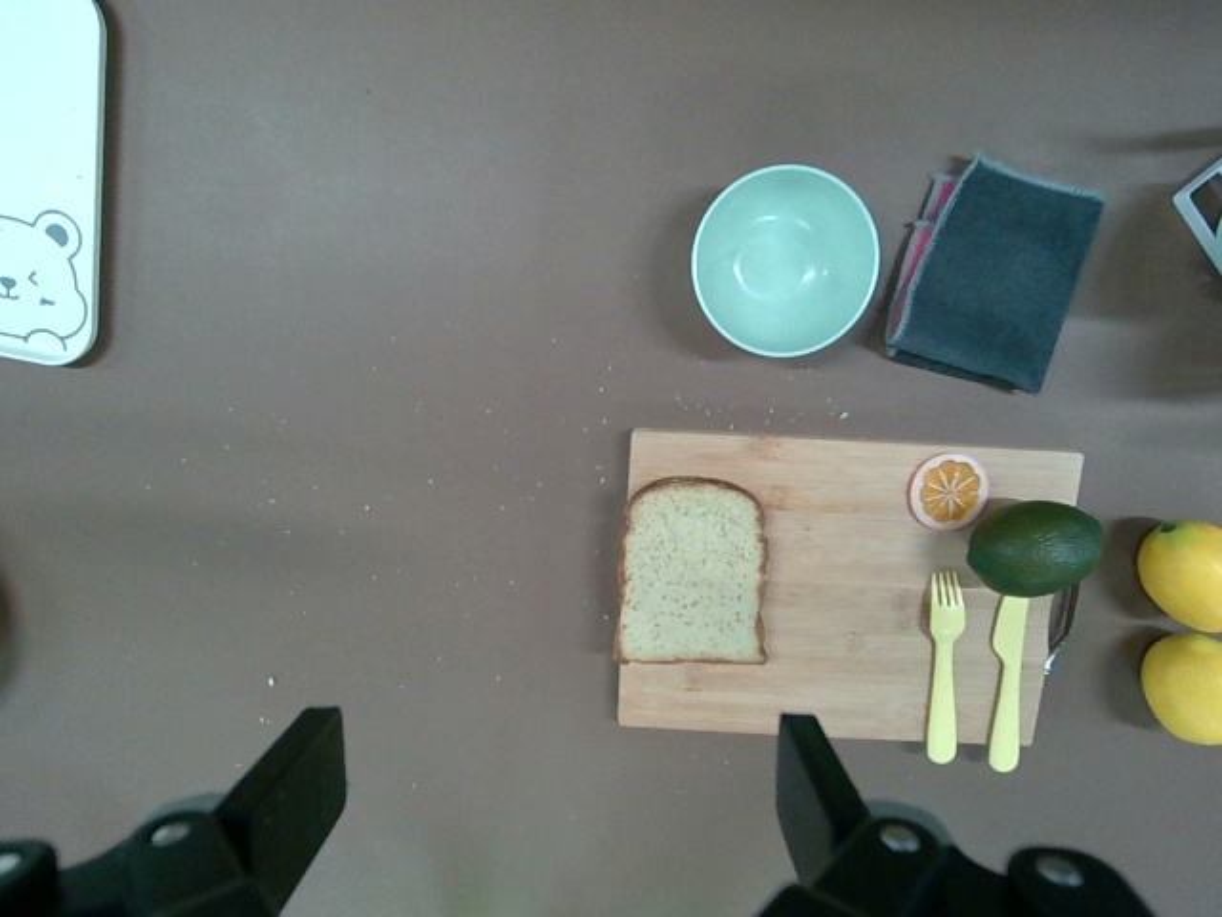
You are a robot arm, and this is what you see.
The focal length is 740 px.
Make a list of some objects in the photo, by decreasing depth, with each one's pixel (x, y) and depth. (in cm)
- wooden cutting board: [848, 644], 56.4 cm
- yellow knife: [1009, 633], 55.4 cm
- yellow fork: [948, 610], 54.5 cm
- bread slice: [694, 556], 53.7 cm
- orange slice: [948, 491], 53.4 cm
- yellow lemon: [1179, 564], 51.2 cm
- mint green bowl: [785, 260], 51.0 cm
- white bear tray: [52, 60], 50.6 cm
- dark teal folded cloth: [988, 287], 50.5 cm
- green avocado: [1030, 549], 48.6 cm

